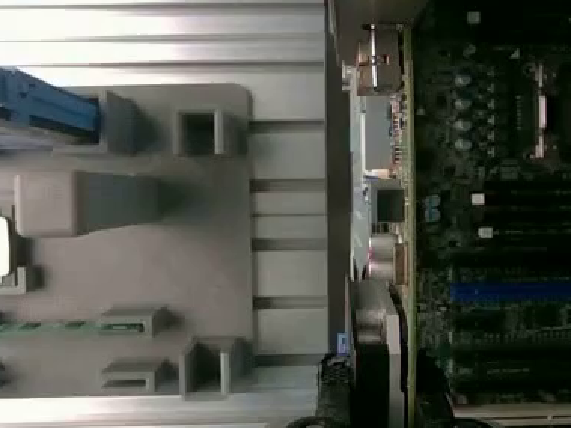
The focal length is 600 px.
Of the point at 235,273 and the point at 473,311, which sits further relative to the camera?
the point at 235,273

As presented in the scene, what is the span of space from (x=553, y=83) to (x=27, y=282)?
1.205 feet

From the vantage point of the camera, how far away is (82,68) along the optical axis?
0.417 m

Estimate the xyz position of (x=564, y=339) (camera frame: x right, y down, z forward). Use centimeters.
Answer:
(18.5, 8.4, 37.7)

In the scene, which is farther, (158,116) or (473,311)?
(158,116)

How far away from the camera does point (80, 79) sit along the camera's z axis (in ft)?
1.370

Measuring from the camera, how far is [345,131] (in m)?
0.383

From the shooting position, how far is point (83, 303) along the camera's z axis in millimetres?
416

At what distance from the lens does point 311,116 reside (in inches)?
15.94

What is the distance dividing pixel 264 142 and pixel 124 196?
0.108 metres

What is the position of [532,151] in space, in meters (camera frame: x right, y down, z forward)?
(0.161, -0.041, 0.372)

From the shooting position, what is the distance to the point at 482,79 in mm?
373

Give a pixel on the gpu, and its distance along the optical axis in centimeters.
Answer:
(380,291), 15.3 centimeters

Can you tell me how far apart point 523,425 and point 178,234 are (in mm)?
261

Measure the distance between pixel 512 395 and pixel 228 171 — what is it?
0.796 ft

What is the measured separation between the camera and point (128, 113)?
40.4cm

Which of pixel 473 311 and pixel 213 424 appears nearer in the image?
pixel 473 311

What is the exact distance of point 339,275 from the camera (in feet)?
1.286
